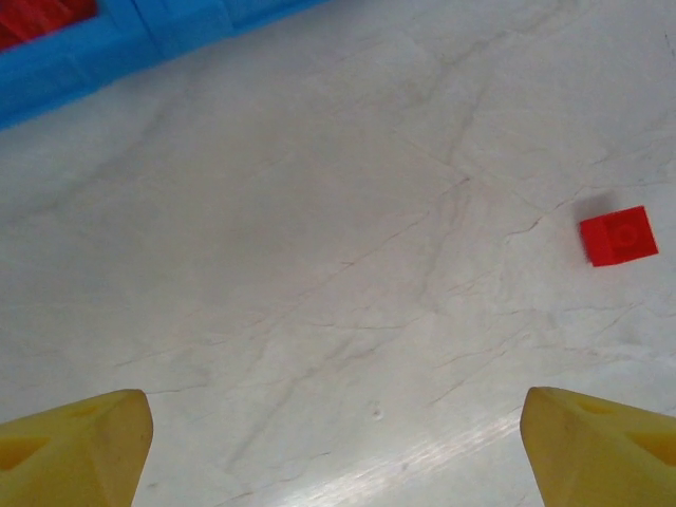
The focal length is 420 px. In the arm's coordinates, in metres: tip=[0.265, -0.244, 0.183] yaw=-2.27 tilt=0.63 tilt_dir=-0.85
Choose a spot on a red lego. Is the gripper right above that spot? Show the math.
Red lego: pixel (616, 238)
Where the gripper would land: (304, 357)
Offset right in the image ~ 0.191 m
Offset up in the image ~ 0.071 m
Image right, in the arm's axes = (cos(yaw), sin(yaw)) = (cos(-2.27), sin(-2.27)) = (-0.644, -0.765)
Image up, in the arm's axes = (-sin(yaw), cos(yaw)) = (0.765, -0.644)
Move = offset right * image right + offset up * image up = 0.191 * (-0.644, -0.765) + 0.071 * (0.765, -0.644) = (-0.069, -0.192) m
Target = tip + move = (0.265, -0.244) + (-0.069, -0.192) = (0.196, -0.436) m
Length of the move = sqrt((-0.069)**2 + (-0.192)**2) = 0.204 m
Lined up (within 0.02 m)? 0.204 >= 0.02, so no
